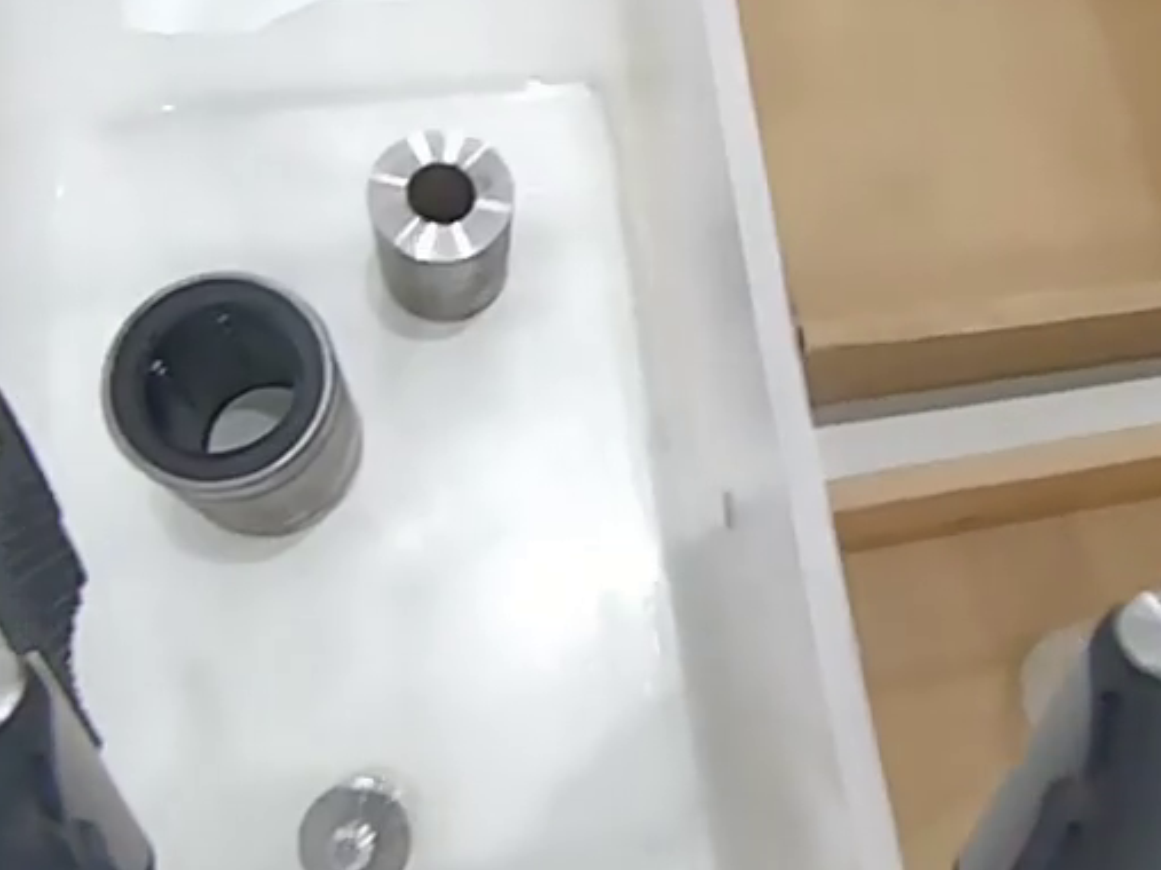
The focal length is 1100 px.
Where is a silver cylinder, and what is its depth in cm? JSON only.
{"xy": [438, 198], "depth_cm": 29.3}
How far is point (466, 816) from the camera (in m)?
0.28
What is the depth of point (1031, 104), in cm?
36.7
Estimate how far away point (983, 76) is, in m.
0.37
